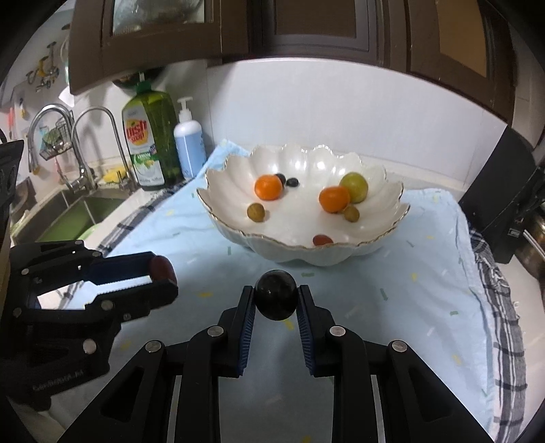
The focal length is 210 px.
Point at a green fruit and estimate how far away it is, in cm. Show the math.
Position in the image: (355, 186)
Edges: (346, 173), (364, 200)
Apparent span = √((364 - 346)² + (200 - 173)²) = 32 px
Real span ≈ 5.0 cm
Depth = focal length · real span / apparent span = 210 · 5.0 / 32 = 32.8 cm
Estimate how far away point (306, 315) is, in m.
0.092
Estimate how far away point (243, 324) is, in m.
0.086
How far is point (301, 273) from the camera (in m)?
0.231
